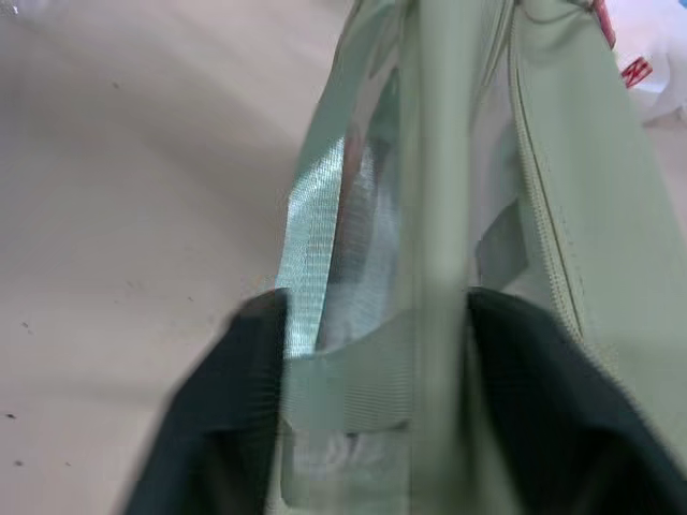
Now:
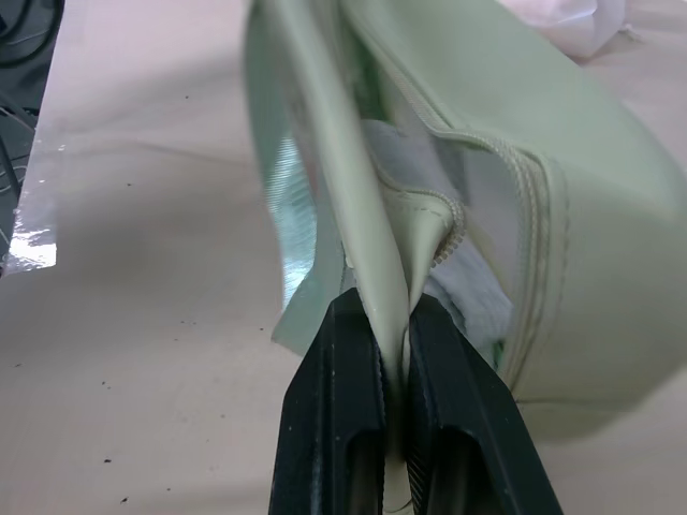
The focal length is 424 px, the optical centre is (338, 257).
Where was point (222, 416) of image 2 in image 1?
[140, 413]
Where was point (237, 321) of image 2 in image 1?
[184, 312]
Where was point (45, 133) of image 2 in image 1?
out of view
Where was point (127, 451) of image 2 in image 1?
[30, 422]
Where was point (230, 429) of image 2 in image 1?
[144, 429]
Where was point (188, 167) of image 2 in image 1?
[182, 100]
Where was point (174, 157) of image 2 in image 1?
[170, 79]
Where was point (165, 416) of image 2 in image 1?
[81, 396]
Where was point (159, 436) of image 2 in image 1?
[69, 415]
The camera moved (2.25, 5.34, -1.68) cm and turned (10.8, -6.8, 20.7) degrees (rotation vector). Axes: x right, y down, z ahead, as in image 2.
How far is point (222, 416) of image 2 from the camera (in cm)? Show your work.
Match in image 1: (140, 413)
Lens distortion: small
With the camera's turn undone = (140, 413) rotated by (-10.8, 6.8, -20.7) degrees = (266, 559)
Disparity in y = 559 − 416 = 143 px
Pixels from centre = 559 − 257 = 302 px
Depth = (focal length × move down − pixels from centre × move ahead) ÷ disparity = (424 × 5.34 − 302 × (-1.68)) ÷ 143 = (2264.16 − (-507.36)) ÷ 143 = 2771.52 ÷ 143 = 19.4 cm
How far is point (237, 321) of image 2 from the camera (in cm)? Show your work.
Match in image 1: (184, 312)
Lens distortion: small
With the camera's turn undone = (184, 312) rotated by (-10.8, 6.8, -20.7) degrees = (275, 436)
Disparity in y = 436 − 321 = 115 px
Pixels from centre = 436 − 257 = 179 px
Depth = (focal length × move down − pixels from centre × move ahead) ÷ disparity = (424 × 5.34 − 179 × (-1.68)) ÷ 115 = (2264.16 − (-300.72)) ÷ 115 = 2564.88 ÷ 115 = 22.3 cm
